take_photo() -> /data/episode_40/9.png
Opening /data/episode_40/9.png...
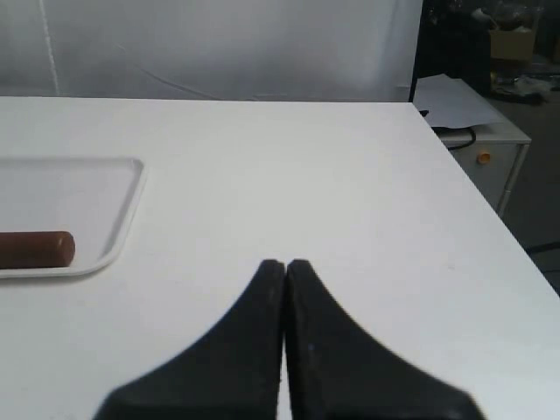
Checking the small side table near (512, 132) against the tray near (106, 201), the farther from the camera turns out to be the small side table.
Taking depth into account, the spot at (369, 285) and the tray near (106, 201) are 27.8 centimetres apart.
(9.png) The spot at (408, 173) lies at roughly 52.8 centimetres from the camera.
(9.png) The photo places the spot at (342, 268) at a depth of 38.4 centimetres.
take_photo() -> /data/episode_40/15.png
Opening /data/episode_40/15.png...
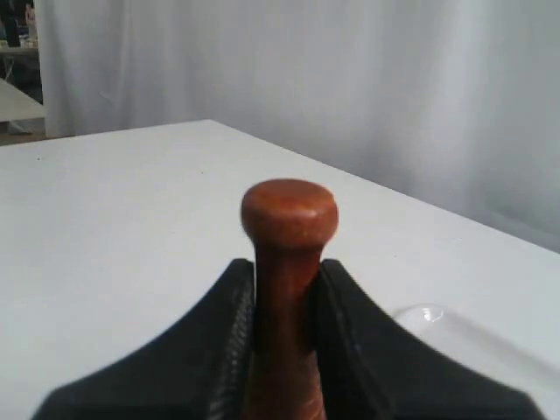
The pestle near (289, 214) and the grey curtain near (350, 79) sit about 68.2 centimetres from each other.
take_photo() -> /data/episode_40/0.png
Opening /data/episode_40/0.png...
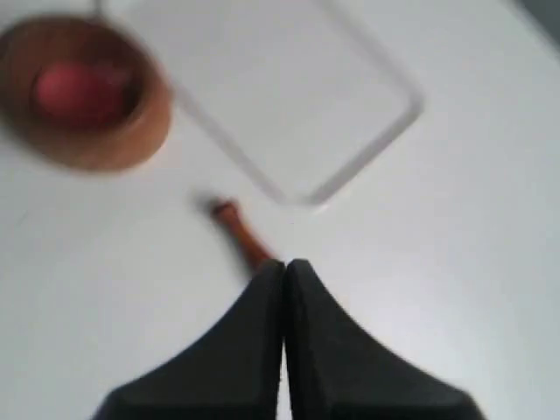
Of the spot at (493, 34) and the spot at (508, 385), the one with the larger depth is the spot at (493, 34).
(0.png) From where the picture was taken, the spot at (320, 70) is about 42.5 centimetres away.
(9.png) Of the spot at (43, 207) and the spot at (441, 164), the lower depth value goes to the spot at (43, 207).
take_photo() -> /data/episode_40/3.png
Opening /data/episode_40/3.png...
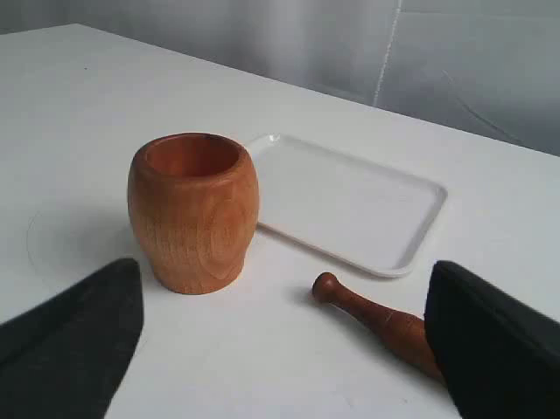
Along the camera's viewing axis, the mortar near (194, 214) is 29.7 centimetres out.
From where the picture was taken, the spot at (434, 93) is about 78.2 centimetres away.
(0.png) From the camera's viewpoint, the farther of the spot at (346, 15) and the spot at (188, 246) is the spot at (346, 15).
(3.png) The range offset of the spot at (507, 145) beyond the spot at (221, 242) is 31.5 centimetres.
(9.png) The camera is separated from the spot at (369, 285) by 36.9 centimetres.
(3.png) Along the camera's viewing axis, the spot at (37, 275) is 36.3 centimetres out.
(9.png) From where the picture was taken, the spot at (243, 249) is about 39.9 centimetres away.
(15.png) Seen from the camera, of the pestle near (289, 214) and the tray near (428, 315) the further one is the tray.
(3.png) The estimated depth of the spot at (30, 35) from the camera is 93.8 centimetres.
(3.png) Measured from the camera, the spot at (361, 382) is 30.0 centimetres away.
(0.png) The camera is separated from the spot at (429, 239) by 41.9 centimetres.
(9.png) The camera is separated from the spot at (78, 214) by 43.0 centimetres.
